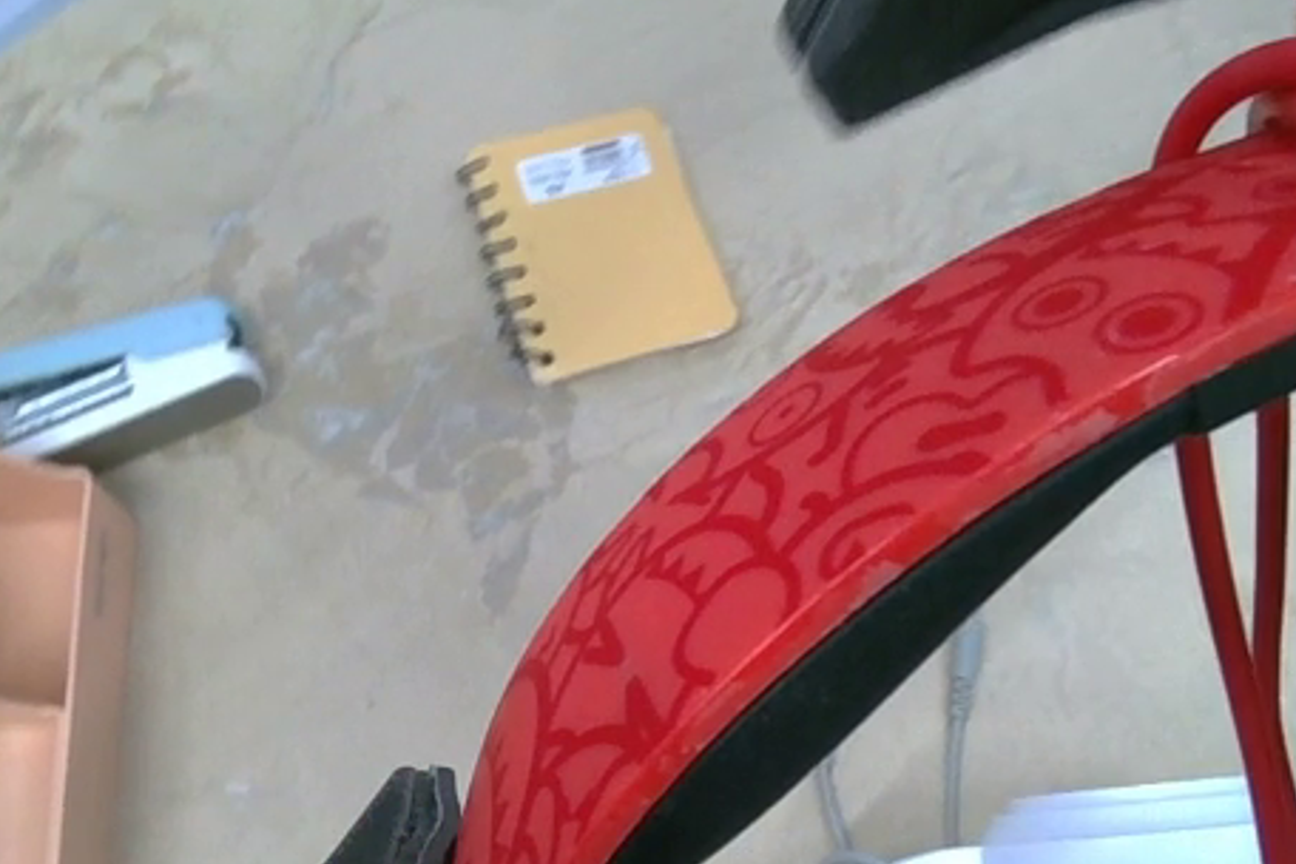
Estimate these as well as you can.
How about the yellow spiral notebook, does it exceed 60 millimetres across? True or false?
True
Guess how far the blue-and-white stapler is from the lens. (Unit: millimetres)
442 millimetres
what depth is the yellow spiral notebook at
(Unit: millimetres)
460 millimetres
